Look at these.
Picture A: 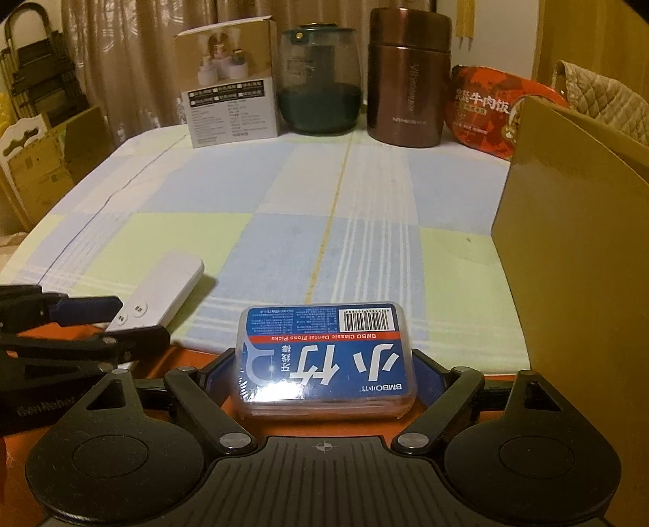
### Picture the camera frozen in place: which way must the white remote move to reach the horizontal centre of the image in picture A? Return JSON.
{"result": "right"}

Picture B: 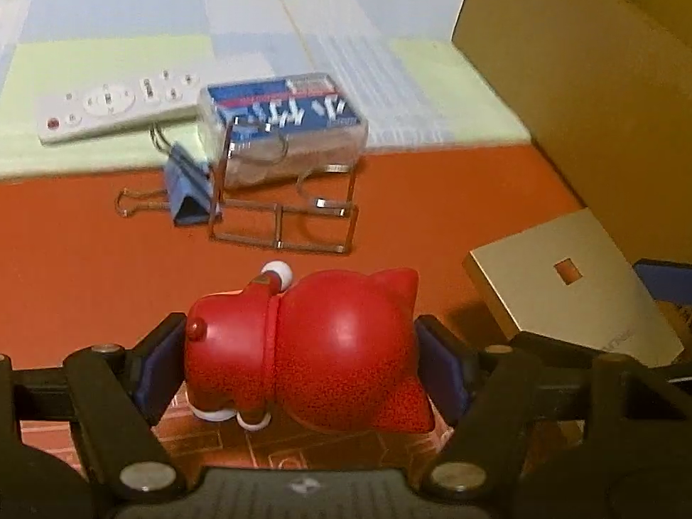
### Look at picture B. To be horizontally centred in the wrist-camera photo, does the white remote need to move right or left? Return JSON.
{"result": "right"}

